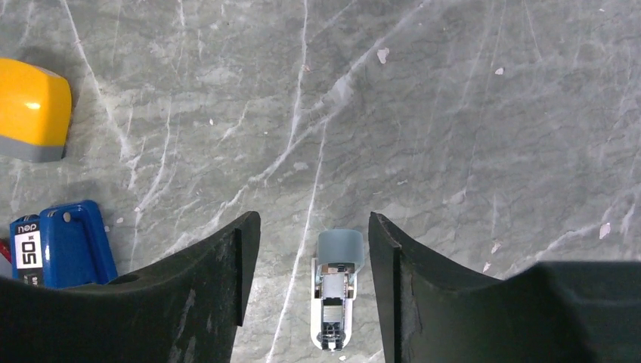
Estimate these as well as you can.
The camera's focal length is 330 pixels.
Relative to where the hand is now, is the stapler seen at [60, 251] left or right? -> left
